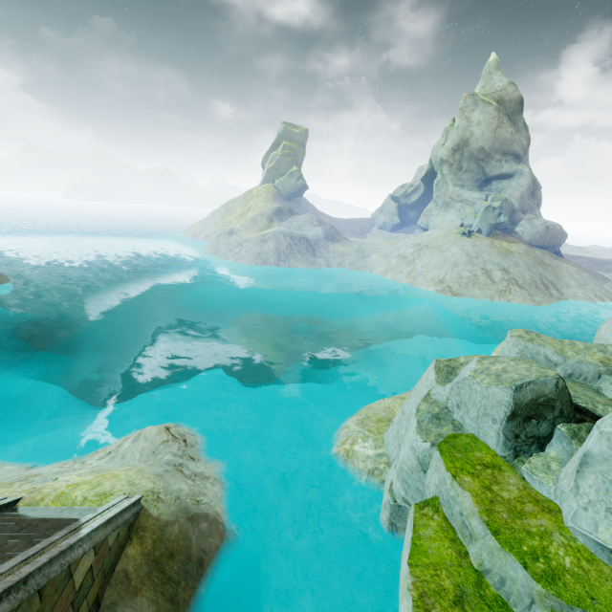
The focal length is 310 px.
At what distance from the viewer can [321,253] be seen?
46688 mm

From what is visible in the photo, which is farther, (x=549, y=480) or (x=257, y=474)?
(x=257, y=474)

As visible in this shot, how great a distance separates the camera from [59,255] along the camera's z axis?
6034 centimetres

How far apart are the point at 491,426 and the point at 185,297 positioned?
35918 mm

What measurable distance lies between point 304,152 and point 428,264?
45.7 meters

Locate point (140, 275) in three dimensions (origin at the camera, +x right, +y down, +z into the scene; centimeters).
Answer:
(-2818, -512, 5197)

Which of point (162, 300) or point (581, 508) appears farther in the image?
point (162, 300)

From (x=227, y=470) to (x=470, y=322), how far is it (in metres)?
29.2

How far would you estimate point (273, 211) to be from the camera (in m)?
51.4

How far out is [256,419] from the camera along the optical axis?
12.7 m

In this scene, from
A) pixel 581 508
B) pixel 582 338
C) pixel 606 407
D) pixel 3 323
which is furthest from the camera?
pixel 582 338

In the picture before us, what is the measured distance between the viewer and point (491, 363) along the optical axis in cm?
789

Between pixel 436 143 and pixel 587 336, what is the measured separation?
139 ft

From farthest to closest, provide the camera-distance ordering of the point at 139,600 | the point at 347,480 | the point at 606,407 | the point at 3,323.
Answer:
the point at 3,323, the point at 347,480, the point at 606,407, the point at 139,600

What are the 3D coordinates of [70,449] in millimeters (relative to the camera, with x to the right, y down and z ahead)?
(-8124, 4960, 10547)

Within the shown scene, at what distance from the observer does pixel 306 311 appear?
36.5 m

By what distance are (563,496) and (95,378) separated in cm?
2749

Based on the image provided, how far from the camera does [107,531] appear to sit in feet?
18.1

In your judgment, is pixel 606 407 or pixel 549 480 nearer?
pixel 549 480

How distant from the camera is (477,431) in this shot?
283 inches

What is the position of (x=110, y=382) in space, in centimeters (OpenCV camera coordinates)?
(-1549, 602, 2423)

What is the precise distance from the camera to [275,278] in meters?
40.9

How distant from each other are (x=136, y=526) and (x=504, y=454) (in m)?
8.15
